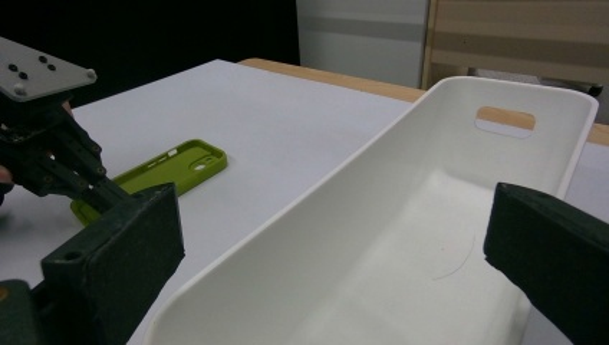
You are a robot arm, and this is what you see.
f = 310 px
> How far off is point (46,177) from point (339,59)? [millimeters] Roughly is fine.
Roughly 1644 millimetres.
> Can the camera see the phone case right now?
Yes.
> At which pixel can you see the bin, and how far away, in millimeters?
(402,237), 240 millimetres
